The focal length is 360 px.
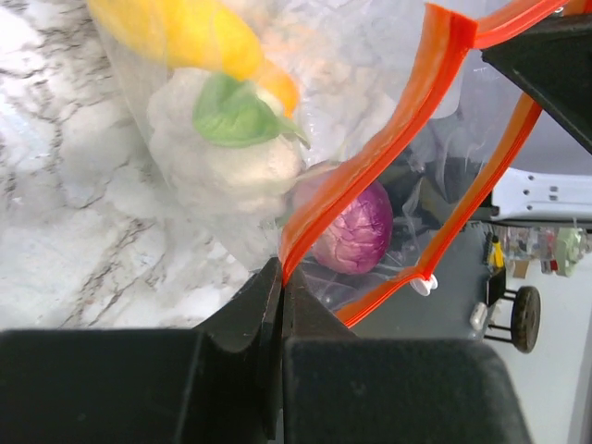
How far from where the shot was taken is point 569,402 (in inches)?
81.03

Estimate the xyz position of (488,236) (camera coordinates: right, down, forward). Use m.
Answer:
(0.455, 0.024, 0.860)

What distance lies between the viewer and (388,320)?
55.9 cm

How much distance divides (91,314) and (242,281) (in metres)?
0.139

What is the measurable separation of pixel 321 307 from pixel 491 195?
389 millimetres

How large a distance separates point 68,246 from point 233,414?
250 millimetres

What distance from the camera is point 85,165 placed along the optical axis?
0.848 ft

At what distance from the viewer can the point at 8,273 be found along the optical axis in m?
0.231

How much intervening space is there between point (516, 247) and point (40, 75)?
1016 millimetres

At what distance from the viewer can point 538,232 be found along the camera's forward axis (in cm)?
87.7

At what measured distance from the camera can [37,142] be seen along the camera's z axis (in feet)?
0.780

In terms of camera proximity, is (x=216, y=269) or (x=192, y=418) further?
(x=216, y=269)

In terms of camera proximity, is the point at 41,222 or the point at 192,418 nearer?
the point at 192,418

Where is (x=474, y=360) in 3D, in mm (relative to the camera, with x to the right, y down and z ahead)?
(16, 12, 32)

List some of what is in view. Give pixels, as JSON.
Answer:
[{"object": "white cauliflower", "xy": [222, 153]}, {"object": "red-orange zipper", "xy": [388, 139]}, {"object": "purple onion", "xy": [354, 229]}]

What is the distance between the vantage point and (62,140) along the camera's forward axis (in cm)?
24.8

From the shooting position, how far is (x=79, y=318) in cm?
26.1

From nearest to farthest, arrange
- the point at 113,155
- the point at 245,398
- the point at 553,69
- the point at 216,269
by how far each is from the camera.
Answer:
the point at 245,398 < the point at 553,69 < the point at 113,155 < the point at 216,269
